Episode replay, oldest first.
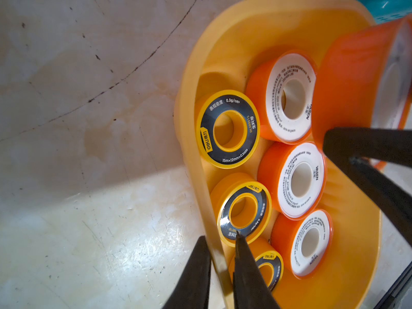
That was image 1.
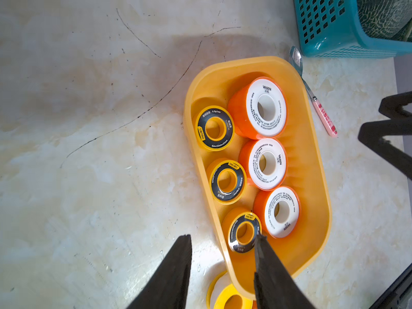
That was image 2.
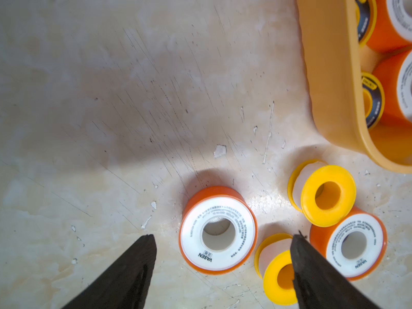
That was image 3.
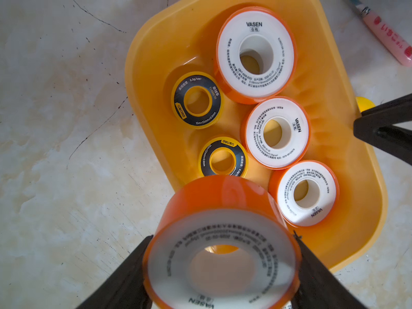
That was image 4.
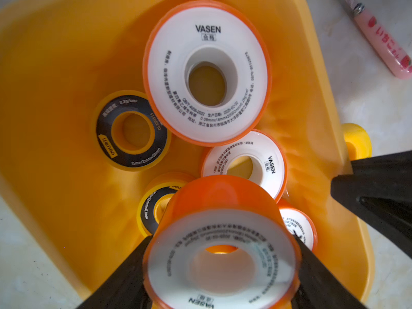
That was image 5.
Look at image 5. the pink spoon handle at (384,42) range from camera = 5.6 inches.
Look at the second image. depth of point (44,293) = 7.0 inches.
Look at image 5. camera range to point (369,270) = 4.6 inches.
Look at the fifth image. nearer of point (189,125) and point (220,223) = Point (220,223).
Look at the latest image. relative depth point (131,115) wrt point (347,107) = -0.9 inches.
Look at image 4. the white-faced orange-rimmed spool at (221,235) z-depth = 2.7 inches.
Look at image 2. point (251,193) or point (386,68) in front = Point (251,193).
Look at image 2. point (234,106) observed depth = 8.4 inches.
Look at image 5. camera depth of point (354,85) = 5.9 inches.
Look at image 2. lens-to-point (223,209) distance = 9.2 inches.
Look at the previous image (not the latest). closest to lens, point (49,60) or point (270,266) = Point (270,266).
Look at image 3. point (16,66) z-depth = 5.7 inches.
